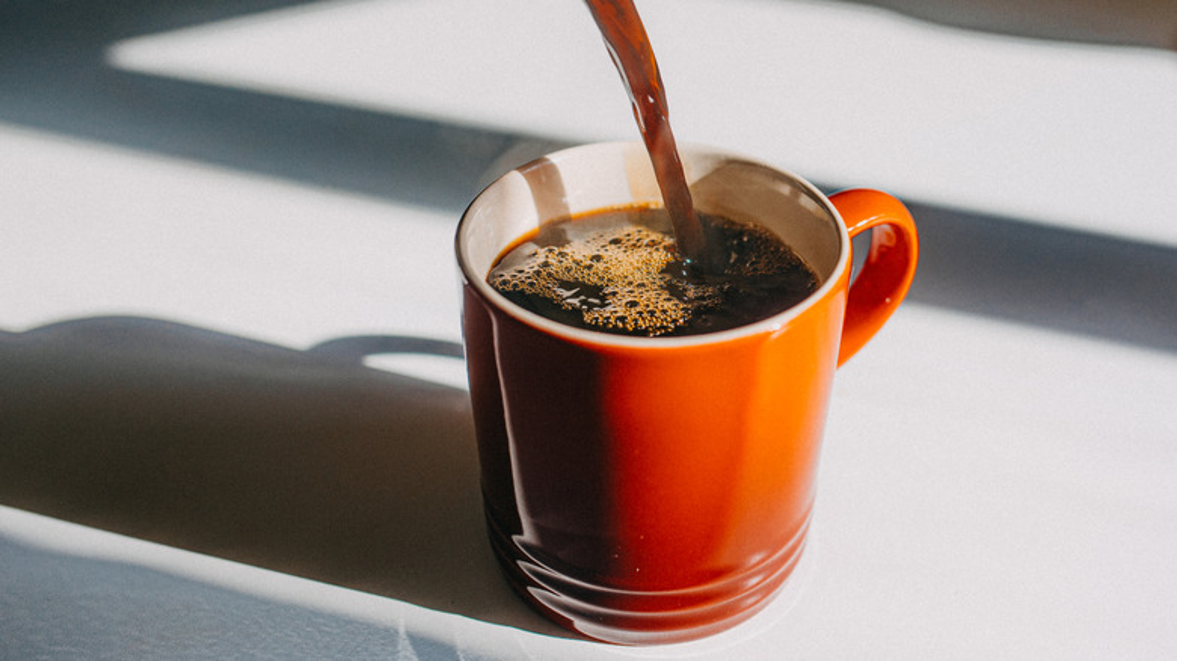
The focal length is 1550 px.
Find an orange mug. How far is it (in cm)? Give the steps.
Location: (664, 415)
Opposite edges: (574, 628), (755, 162)
Size in pixels = √((755 − 574)² + (628 − 162)²) = 500 px
True size ≈ 11.2 cm
Distance = focal length × true size ÷ size in pixels = 1550 × 11.2 ÷ 500 = 34.7 cm
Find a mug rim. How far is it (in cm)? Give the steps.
Location: (654, 340)
Opposite edges: (457, 264), (847, 258)
Size in pixels = √((847 − 457)² + (264 − 258)²) = 390 px
True size ≈ 8.2 cm
Distance = focal length × true size ÷ size in pixels = 1550 × 8.2 ÷ 390 = 32.6 cm
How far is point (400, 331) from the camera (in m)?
0.473
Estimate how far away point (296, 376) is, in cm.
45.2
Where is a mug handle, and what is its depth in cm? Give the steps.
Location: (877, 264)
Opposite edges: (845, 361), (883, 193)
Size in pixels = √((883 − 845)² + (361 − 193)²) = 172 px
True size ≈ 4.3 cm
Distance = focal length × true size ÷ size in pixels = 1550 × 4.3 ÷ 172 = 38.8 cm
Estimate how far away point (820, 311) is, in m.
0.337
